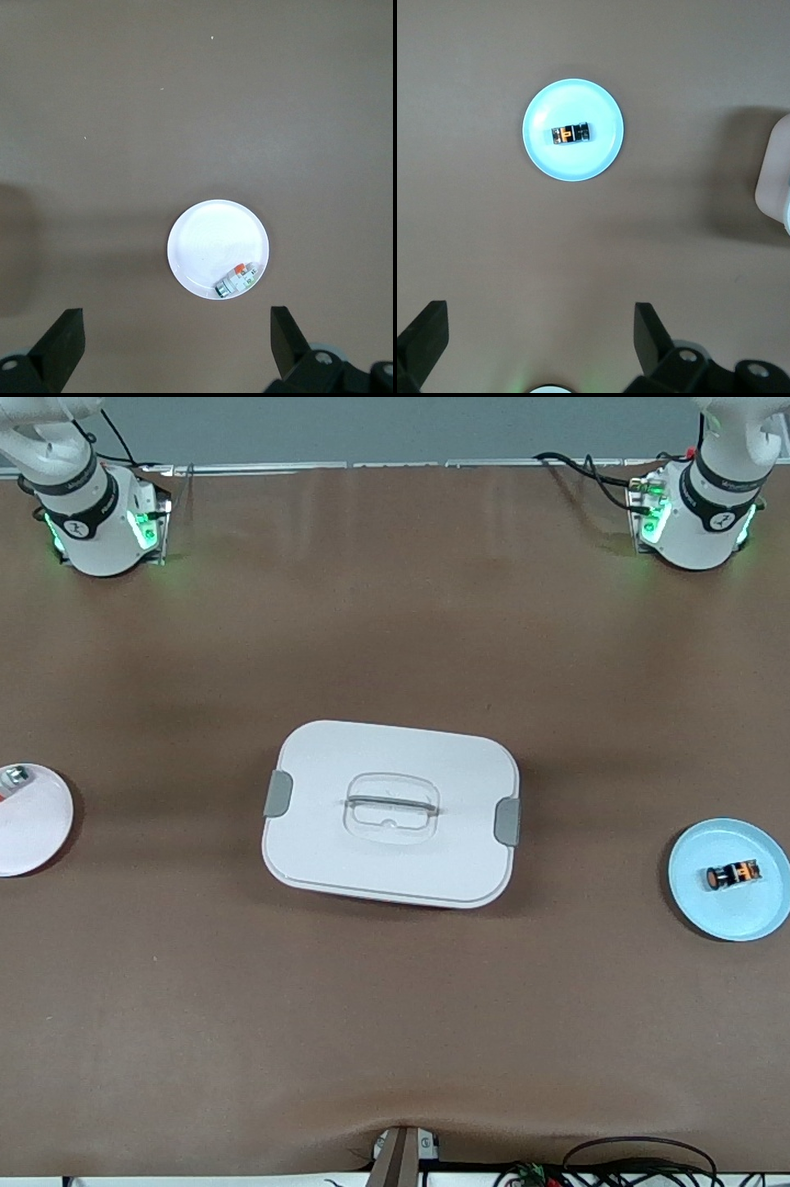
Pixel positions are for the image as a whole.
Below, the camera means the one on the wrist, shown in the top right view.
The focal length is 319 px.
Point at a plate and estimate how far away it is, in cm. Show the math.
Location: (572, 163)
Edges: (572, 78), (572, 181)
Span in pixels = 181 − 78 = 103 px
Actual span ≈ 18.6 cm
Distance from the camera = focal length × actual span / span in pixels = 319 × 18.6 / 103 = 57.6 cm
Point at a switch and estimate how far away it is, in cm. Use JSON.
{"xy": [572, 133], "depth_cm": 56.7}
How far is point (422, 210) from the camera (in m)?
0.65
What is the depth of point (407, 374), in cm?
8.9
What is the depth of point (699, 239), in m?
0.63
